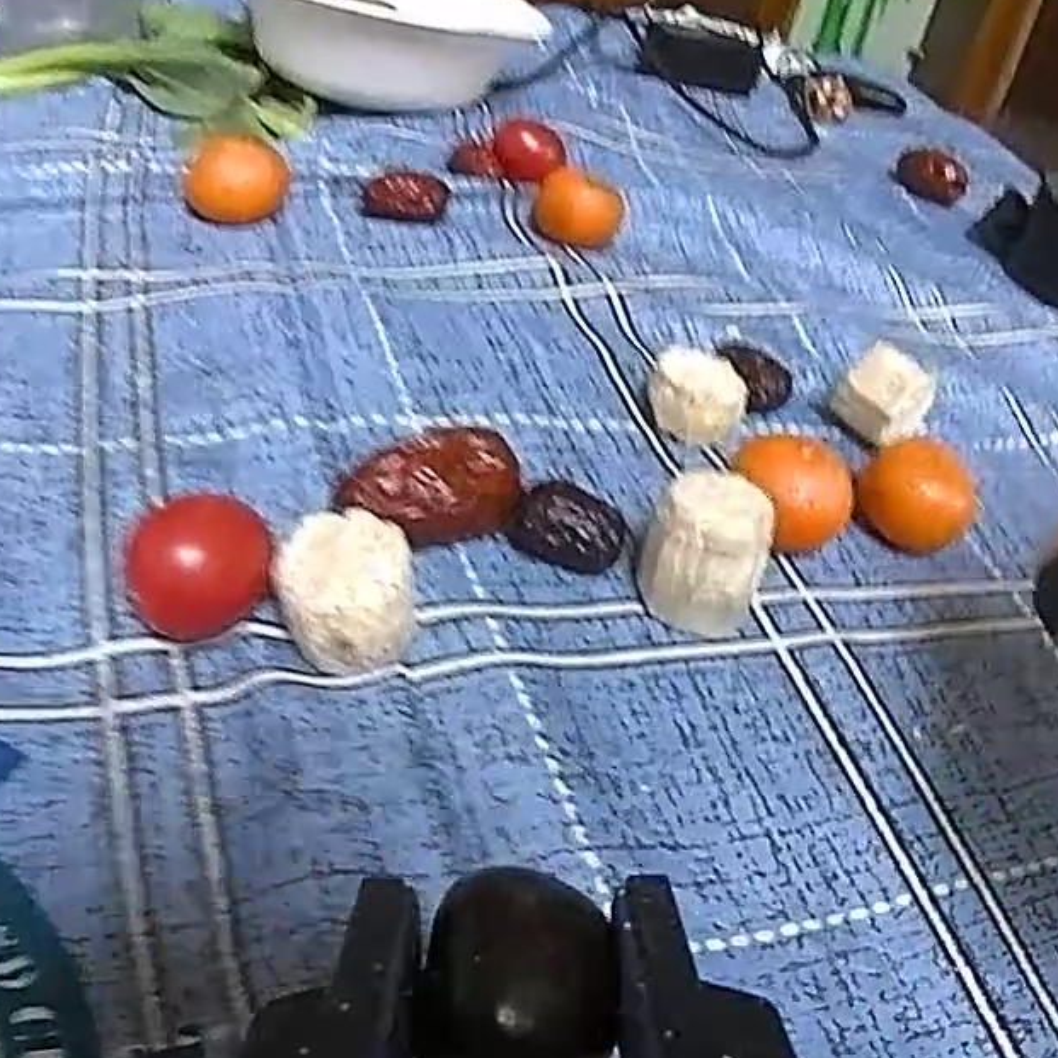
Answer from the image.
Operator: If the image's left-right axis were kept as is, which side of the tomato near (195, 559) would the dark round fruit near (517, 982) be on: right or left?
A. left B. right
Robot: B
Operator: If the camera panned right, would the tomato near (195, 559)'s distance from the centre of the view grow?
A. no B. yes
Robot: B
